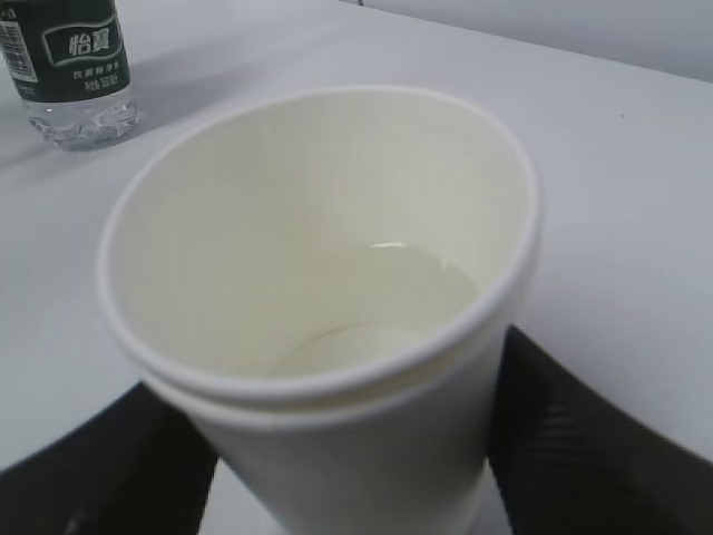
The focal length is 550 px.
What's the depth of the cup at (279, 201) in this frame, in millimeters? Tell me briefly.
The z-distance from the camera to the cup at (279, 201) is 116 millimeters.
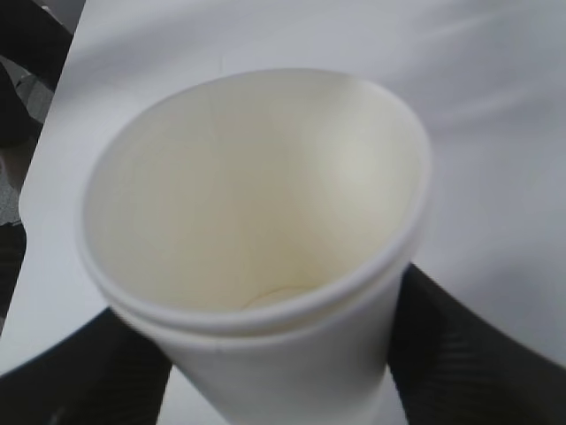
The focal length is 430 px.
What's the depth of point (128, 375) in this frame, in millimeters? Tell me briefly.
The z-distance from the camera to point (128, 375) is 80 millimeters.
